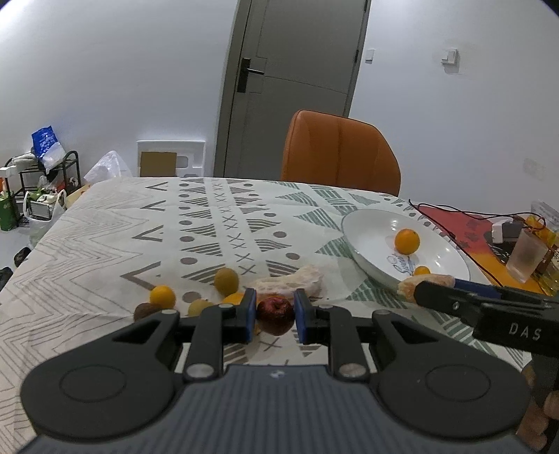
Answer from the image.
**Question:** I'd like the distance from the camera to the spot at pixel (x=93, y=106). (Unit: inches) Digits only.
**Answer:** 48.3

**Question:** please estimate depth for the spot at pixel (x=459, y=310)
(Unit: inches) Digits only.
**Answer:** 5.0

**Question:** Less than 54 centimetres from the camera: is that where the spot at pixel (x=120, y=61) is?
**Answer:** No.

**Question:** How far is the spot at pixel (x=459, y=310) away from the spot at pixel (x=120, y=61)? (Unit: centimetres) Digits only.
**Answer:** 186.5

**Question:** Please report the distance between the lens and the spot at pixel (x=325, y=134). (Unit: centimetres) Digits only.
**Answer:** 79.6

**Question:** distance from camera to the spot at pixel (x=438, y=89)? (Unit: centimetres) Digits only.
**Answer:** 91.7

